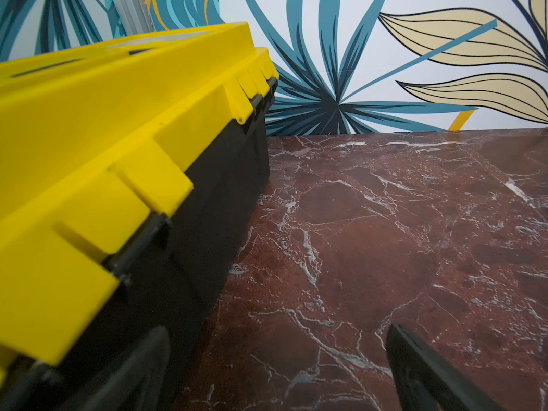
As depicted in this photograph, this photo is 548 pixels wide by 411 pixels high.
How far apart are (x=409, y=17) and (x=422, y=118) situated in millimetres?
145

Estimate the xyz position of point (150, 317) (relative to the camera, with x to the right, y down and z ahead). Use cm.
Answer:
(-6.4, 5.4, 12.1)

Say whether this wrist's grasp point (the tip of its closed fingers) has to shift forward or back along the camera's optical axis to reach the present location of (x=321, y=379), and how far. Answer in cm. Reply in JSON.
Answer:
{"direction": "forward", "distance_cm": 6.7}

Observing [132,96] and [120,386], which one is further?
[132,96]

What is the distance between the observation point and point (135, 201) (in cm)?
9.1

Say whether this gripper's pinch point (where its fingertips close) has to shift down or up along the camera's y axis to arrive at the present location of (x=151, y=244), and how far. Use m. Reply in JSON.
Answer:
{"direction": "up", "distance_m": 0.035}

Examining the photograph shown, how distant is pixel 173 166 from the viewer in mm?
109

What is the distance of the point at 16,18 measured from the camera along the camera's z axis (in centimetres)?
23.6

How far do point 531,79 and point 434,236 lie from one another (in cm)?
31.6

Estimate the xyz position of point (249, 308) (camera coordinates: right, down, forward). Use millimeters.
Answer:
(-22, 86, 205)

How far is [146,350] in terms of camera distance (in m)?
0.081

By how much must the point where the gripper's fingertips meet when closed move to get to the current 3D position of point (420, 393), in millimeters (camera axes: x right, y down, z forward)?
(48, 9, -18)

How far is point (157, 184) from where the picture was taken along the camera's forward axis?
10.0 centimetres

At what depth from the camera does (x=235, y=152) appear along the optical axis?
7.07 inches

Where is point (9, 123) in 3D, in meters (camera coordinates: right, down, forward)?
(-0.078, -0.023, 0.068)

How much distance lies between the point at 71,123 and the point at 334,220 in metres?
0.241

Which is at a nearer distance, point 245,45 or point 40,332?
point 40,332

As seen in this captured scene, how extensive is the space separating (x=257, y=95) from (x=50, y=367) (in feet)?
0.649

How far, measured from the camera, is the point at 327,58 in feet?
1.208

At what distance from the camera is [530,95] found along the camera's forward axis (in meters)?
0.349

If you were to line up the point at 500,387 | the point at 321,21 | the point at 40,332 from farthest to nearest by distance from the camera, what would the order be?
the point at 321,21 → the point at 500,387 → the point at 40,332

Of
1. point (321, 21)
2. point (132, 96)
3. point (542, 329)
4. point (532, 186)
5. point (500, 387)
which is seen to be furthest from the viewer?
point (321, 21)

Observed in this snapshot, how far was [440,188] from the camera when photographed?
0.292 meters

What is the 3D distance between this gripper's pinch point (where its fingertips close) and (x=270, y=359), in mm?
98

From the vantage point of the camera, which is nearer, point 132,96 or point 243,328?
point 132,96

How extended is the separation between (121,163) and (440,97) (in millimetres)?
460

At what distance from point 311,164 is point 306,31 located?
0.623ft
